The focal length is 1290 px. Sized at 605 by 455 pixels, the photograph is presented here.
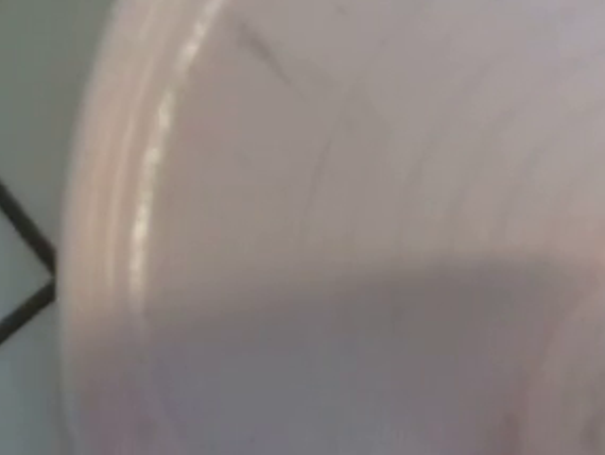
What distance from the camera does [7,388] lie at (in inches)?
7.12

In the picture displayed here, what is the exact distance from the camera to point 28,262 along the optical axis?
18.5 cm

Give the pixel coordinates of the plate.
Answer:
(323, 166)

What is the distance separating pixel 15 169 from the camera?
186mm

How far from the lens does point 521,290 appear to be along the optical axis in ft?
0.64

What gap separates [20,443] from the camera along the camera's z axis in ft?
0.59

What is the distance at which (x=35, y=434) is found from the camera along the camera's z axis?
0.18m

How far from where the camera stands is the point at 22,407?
0.593ft

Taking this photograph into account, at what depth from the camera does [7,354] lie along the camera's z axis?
0.18m
